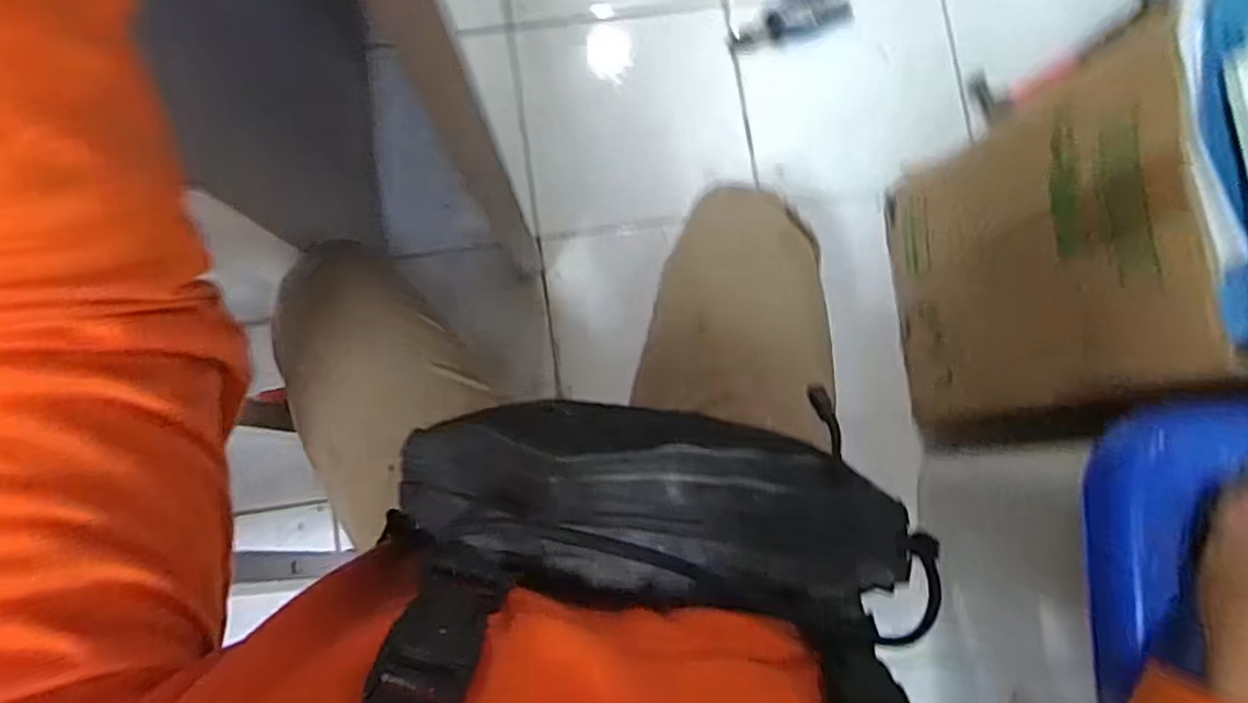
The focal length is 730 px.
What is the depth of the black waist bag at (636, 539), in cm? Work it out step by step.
Edge pixels: (400, 474), (940, 554)
Actual size ≈ 24.9 cm
Apparent size = √((940 - 400)² + (554 - 474)²) = 546 px
Depth = focal length × actual size / apparent size = 730 × 24.9 / 546 = 33.3 cm
